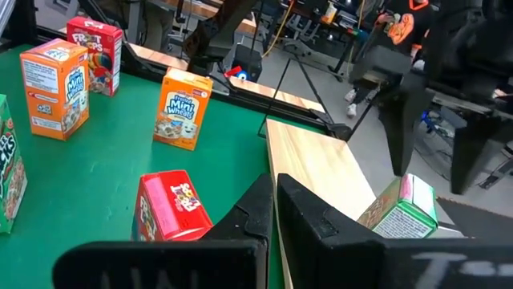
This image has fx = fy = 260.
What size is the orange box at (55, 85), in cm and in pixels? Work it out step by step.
Actual size ≈ 13.2 cm
Edges: (52, 40), (59, 139)
Size in the image = √((59 - 52)² + (139 - 40)²) = 99 px
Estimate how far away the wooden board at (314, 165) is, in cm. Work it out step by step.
Actual size ≈ 20.7 cm
Edges: (267, 144), (372, 191)
Size in the image = √((372 - 267)² + (191 - 144)²) = 115 px
Depth = focal length × actual size / size in the image = 260 × 20.7 / 115 = 46.8 cm
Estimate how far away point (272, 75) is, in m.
3.349
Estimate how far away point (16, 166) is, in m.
0.272
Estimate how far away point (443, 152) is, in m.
3.156
